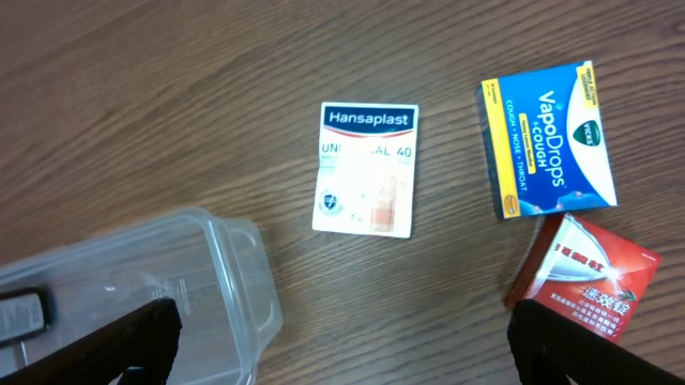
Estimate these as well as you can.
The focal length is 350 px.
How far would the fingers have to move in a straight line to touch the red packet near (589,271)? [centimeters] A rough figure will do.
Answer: 25 centimeters.
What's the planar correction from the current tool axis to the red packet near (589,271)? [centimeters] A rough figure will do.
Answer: Right by 18 centimeters and down by 9 centimeters.
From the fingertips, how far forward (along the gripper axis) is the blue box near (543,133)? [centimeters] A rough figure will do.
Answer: 19 centimeters.
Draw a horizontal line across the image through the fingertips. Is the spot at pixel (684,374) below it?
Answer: Yes.
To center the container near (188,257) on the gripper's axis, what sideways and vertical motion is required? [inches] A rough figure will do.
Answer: Left by 6 inches and down by 5 inches.
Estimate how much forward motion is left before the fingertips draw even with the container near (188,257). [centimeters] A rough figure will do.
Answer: 21 centimeters.
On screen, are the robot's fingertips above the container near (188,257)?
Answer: No.
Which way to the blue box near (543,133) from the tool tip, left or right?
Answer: Right.
